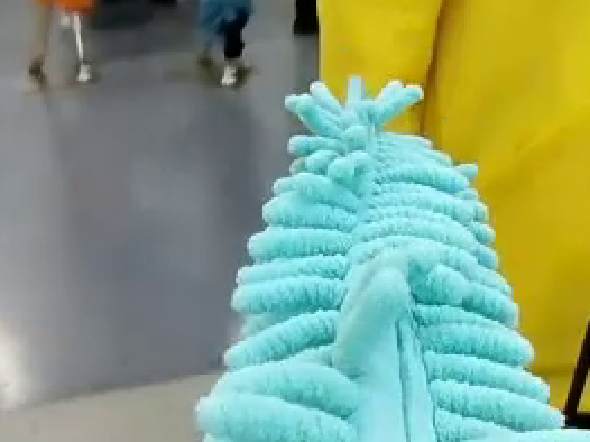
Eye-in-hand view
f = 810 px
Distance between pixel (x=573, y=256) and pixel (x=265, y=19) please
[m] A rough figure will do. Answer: Around 3.81 meters, point to point.
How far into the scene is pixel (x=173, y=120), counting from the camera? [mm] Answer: Somewhere near 3201 millimeters.
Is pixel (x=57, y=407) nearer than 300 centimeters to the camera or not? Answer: Yes
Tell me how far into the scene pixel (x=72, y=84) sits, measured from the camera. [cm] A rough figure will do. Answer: 357 centimeters from the camera.
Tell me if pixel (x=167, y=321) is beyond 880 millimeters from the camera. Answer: Yes
